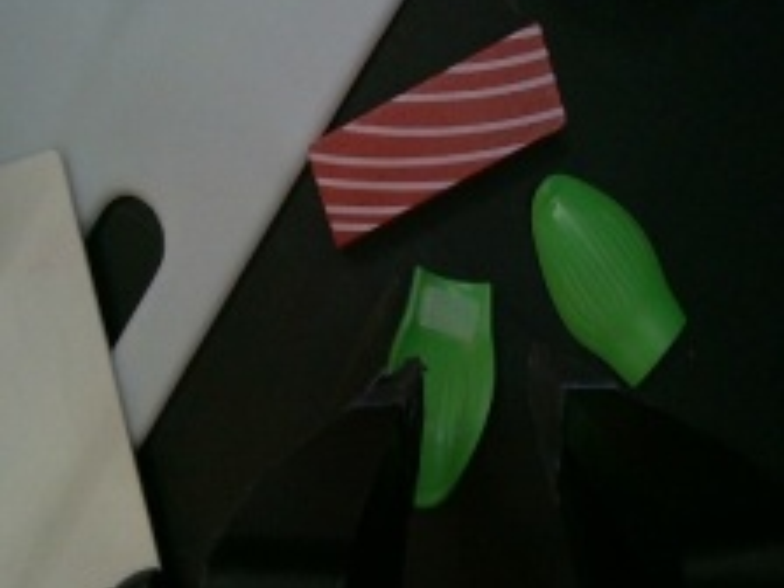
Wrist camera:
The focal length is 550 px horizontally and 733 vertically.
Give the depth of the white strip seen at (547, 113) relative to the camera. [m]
Around 0.164 m.
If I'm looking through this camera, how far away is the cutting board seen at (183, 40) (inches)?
Its depth is about 6.6 in.
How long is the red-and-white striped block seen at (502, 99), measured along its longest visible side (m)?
Somewhere around 0.073 m.
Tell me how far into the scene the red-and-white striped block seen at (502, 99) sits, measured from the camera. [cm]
I'd say 16.3 cm.
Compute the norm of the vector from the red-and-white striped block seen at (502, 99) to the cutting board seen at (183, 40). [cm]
approx 9.8 cm
